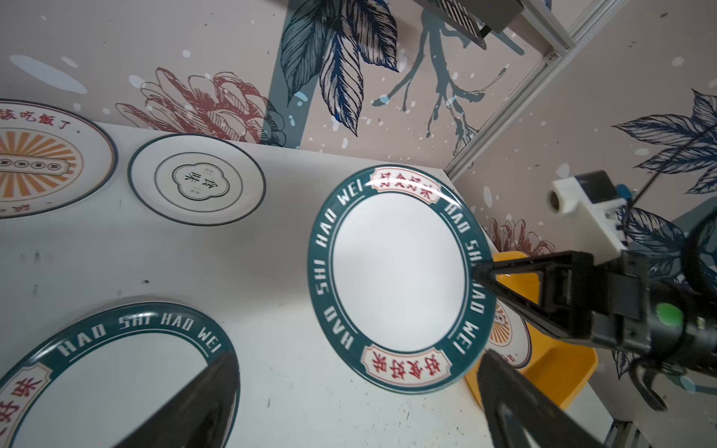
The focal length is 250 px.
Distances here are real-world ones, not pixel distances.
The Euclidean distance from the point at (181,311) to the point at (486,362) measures 31 cm.
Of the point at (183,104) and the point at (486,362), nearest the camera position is the point at (486,362).
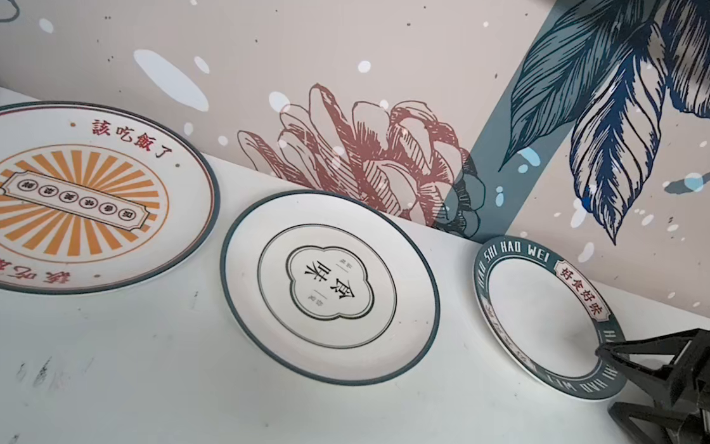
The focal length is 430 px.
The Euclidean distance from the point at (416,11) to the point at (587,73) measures 17 cm.
